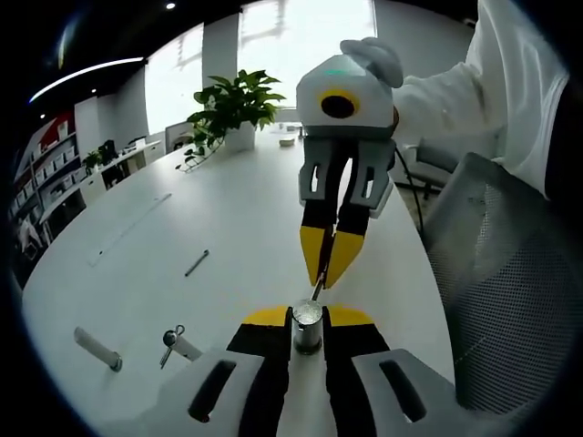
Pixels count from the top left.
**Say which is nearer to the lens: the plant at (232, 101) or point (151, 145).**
the plant at (232, 101)

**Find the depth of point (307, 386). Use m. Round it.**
0.12 m

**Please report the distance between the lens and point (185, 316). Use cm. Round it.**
16 cm

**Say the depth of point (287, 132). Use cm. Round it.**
113 cm

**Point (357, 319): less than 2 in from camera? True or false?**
false

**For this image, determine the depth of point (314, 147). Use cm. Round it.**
16 cm

